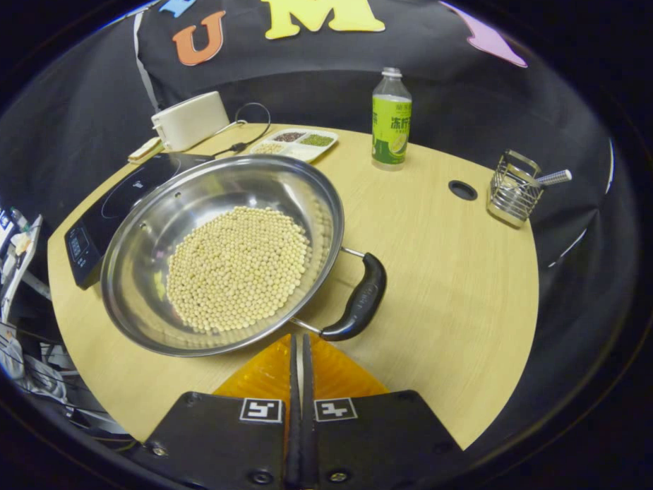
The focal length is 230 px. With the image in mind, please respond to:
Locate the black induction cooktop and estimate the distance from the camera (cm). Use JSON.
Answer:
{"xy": [114, 199], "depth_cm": 29.8}

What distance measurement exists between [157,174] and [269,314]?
1.294 feet

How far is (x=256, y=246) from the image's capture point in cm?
24.8

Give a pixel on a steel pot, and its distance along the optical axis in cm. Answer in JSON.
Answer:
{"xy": [138, 268], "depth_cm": 20.1}

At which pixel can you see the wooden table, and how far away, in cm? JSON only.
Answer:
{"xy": [450, 294], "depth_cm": 22.4}

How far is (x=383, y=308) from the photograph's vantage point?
219 mm

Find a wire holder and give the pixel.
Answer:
(514, 195)

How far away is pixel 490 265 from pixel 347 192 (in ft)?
0.810

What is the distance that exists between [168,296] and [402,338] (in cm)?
25.7

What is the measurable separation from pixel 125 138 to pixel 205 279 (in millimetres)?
931

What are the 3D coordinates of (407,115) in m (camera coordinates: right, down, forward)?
(0.138, -0.233, 0.290)

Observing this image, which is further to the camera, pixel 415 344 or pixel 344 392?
pixel 415 344

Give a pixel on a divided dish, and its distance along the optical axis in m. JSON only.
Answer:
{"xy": [294, 142], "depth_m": 0.443}

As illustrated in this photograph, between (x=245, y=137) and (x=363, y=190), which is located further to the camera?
(x=245, y=137)

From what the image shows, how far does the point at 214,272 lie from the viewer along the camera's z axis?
228 mm

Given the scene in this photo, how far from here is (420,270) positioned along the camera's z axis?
0.813ft

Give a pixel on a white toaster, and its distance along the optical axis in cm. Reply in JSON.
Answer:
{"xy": [191, 121], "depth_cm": 46.6}

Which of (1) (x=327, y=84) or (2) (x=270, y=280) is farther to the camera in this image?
(1) (x=327, y=84)

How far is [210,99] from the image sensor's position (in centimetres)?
48.0

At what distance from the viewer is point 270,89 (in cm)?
52.7

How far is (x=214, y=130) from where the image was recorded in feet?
1.838

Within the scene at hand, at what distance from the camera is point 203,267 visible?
0.231m

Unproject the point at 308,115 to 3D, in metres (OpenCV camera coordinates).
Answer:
(-0.039, -0.447, 0.583)
